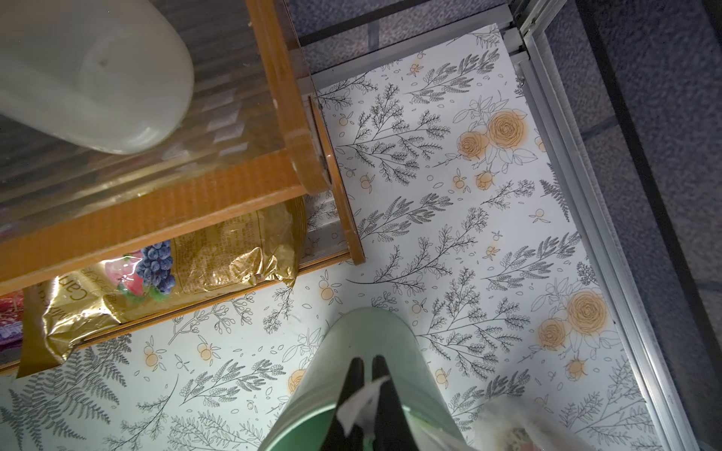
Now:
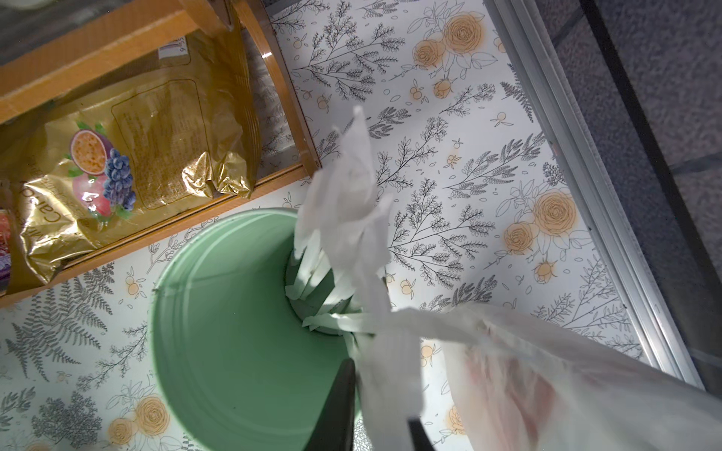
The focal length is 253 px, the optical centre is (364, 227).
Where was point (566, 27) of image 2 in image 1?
[598, 128]
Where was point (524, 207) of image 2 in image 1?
[558, 304]
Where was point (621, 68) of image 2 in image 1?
[653, 181]
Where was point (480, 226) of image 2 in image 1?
[516, 319]
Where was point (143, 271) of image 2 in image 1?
[164, 341]
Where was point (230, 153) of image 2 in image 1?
[281, 246]
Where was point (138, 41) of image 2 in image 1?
[247, 208]
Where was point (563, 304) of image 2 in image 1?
[592, 402]
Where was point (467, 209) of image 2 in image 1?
[504, 302]
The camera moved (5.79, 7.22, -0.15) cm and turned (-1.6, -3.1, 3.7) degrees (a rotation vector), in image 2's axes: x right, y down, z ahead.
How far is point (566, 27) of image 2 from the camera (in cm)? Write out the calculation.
Match in image 1: (598, 128)
Lens distortion: small, but non-square pixels can throw off triangulation
Depth by eye ≈ 27.8 cm
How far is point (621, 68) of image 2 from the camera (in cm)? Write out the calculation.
Match in image 1: (653, 181)
Lens distortion: small, but non-square pixels can throw off triangulation
Depth by eye ≈ 24.0 cm
